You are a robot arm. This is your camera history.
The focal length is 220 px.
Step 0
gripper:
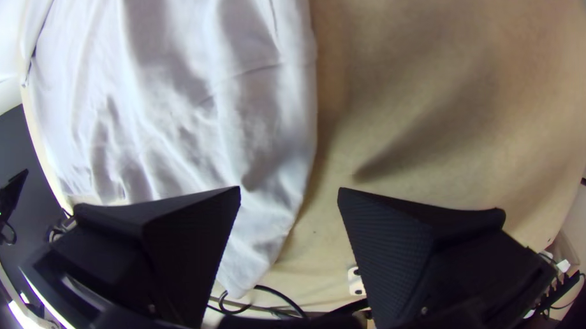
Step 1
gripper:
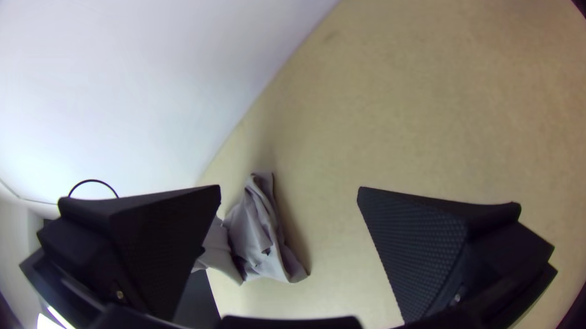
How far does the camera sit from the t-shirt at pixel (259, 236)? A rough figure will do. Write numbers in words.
Thirty-six centimetres
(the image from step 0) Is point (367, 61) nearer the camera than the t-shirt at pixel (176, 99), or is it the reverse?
Point (367, 61)
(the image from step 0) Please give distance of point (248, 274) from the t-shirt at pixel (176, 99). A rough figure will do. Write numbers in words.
Sixteen centimetres
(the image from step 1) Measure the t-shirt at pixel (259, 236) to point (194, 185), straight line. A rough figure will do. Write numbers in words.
Fifty-eight centimetres
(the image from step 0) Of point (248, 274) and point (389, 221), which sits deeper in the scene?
Point (248, 274)
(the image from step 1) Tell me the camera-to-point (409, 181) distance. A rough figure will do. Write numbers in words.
Twenty-one centimetres
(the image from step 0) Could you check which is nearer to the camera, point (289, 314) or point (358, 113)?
Point (358, 113)
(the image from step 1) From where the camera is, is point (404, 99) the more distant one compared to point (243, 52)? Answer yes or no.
No
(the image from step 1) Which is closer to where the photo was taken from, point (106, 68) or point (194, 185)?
Point (106, 68)
